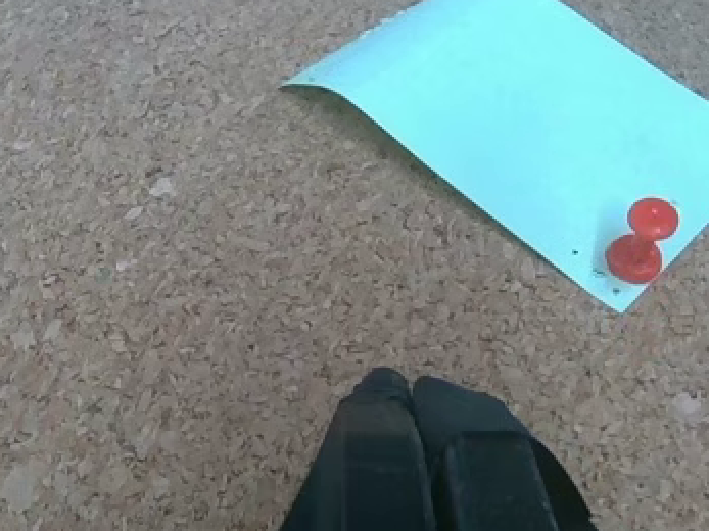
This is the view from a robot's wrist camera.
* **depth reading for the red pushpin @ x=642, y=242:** 5 inches
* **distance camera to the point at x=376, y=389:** 4 inches
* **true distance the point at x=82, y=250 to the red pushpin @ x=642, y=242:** 3 inches
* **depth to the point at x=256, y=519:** 4 inches
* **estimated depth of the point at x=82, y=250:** 5 inches
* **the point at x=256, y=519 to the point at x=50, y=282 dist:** 2 inches
